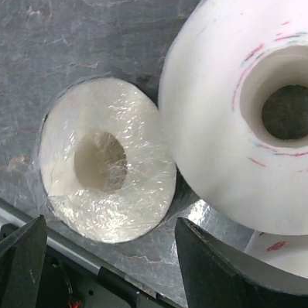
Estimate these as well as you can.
how far is the larger plain roll @ [271, 113] in front of gripper along the direction its pointing -> 0.100 meters
Sideways move to line up with the larger plain roll @ [271, 113], please. -> right: 0.118 meters
